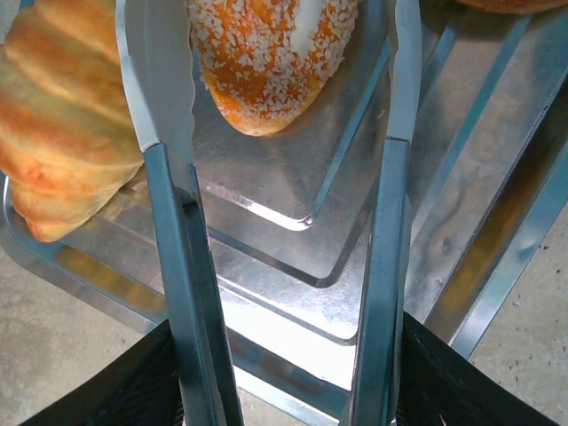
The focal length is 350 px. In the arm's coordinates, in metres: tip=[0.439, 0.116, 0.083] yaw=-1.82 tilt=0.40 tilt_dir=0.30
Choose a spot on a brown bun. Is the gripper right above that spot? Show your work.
Brown bun: at (269, 53)
Where the gripper would land: (323, 258)
Offset right in the image ≈ -0.012 m
Offset up in the image ≈ 0.081 m
Image right, in the arm's axes = (cos(yaw), sin(yaw)) = (cos(-1.82), sin(-1.82)) = (-0.247, -0.969)
Image up, in the arm's axes = (-sin(yaw), cos(yaw)) = (0.969, -0.247)
Move = offset right × image right + offset up × image up = -0.012 × (-0.247, -0.969) + 0.081 × (0.969, -0.247) = (0.081, -0.008) m
New position = tip + move = (0.439, 0.116) + (0.081, -0.008) = (0.520, 0.108) m
Distance to move = √(0.081² + (-0.008)²) = 0.081 m
Lined up (within 0.02 m)? 0.081 ≥ 0.02, so no
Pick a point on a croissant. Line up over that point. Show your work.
Croissant: at (69, 151)
Where the gripper would land: (323, 258)
Offset right in the image ≈ -0.097 m
Offset up in the image ≈ 0.052 m
Image right, in the arm's axes = (cos(yaw), sin(yaw)) = (cos(-1.82), sin(-1.82)) = (-0.247, -0.969)
Image up, in the arm's axes = (-sin(yaw), cos(yaw)) = (0.969, -0.247)
Move = offset right × image right + offset up × image up = -0.097 × (-0.247, -0.969) + 0.052 × (0.969, -0.247) = (0.074, 0.081) m
New position = tip + move = (0.439, 0.116) + (0.074, 0.081) = (0.513, 0.197) m
Distance to move = √(0.074² + 0.081²) = 0.110 m
Lined up already (within 0.02 m)? 0.110 ≥ 0.02, so no
